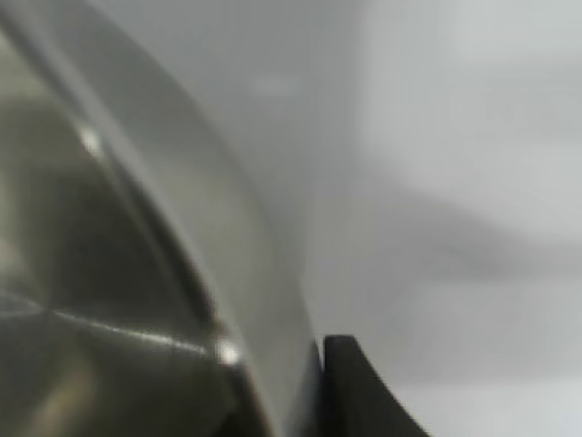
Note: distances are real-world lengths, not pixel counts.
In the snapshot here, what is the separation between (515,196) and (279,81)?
6.9 cm

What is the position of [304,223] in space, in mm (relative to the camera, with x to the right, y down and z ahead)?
(4, 2, 172)

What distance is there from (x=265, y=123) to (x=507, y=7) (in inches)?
2.65

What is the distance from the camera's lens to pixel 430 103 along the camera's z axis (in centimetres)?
15.8

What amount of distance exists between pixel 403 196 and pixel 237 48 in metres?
0.061

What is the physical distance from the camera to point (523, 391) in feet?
0.509

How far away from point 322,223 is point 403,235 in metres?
0.023

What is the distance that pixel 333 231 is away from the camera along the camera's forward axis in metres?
0.169

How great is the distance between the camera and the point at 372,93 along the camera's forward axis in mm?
162

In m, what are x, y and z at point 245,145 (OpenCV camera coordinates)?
(-0.013, -0.020, 0.174)

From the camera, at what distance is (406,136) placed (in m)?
0.160

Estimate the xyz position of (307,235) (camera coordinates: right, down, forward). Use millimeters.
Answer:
(5, 5, 172)

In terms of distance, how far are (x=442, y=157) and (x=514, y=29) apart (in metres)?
0.035

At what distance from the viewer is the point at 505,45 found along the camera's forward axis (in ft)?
0.492

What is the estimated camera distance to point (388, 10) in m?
0.159

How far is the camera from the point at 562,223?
14.8cm

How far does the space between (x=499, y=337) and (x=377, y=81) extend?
2.88 inches

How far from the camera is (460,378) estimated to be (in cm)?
16.1
